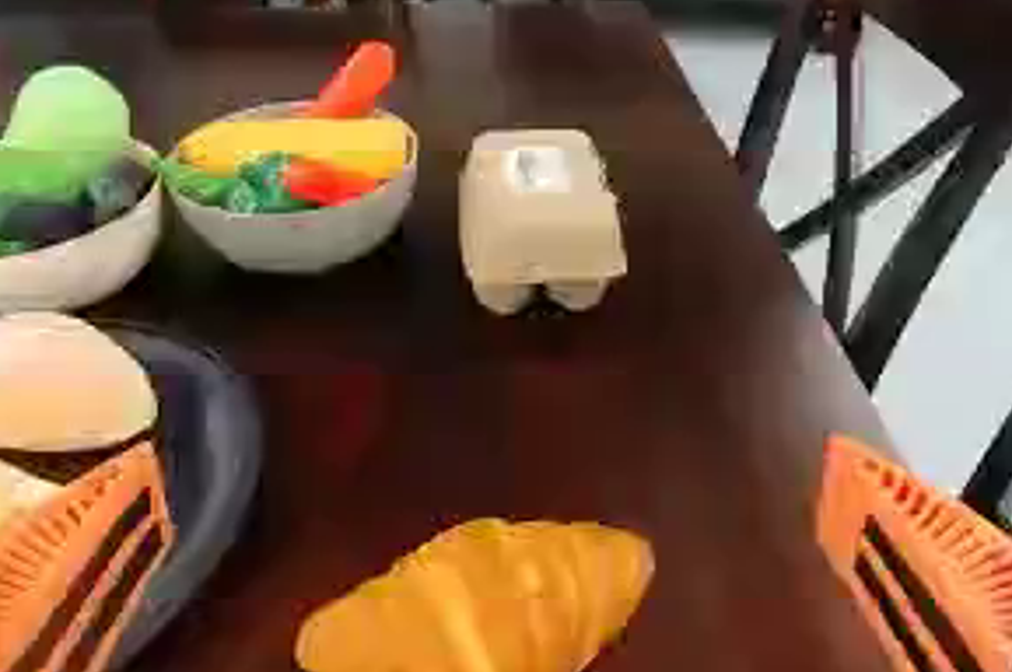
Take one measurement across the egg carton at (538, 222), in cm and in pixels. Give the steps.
Physical span ≈ 9.3 cm
Edge pixels: (460, 222), (621, 222)
Apparent span = 621 - 460 = 161 px
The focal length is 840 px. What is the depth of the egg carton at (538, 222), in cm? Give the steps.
Distance from the camera = focal length · physical span / apparent span = 840 · 9.3 / 161 = 48.5 cm
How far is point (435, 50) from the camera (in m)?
0.891
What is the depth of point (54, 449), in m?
0.393
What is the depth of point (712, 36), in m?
3.022
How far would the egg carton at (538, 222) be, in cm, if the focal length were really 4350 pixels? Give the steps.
Distance from the camera = focal length · physical span / apparent span = 4350 · 9.3 / 161 = 251.3 cm
